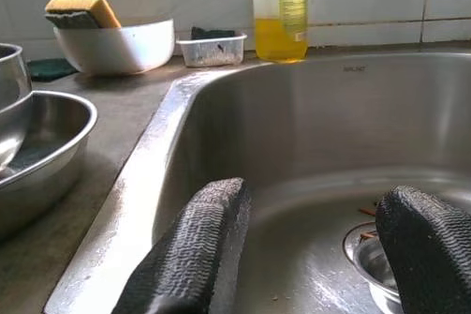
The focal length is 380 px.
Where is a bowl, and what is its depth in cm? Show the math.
Pixel: (128, 50)
Endpoints: (113, 28), (116, 74)
Span in pixels = √((116 − 113)² + (74 − 28)²) = 46 px
Physical span ≈ 5.0 cm
Distance = focal length × physical span / span in pixels = 380 × 5.0 / 46 = 41.3 cm
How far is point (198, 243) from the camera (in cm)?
6.7
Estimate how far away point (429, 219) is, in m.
0.078
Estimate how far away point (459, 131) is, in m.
0.522
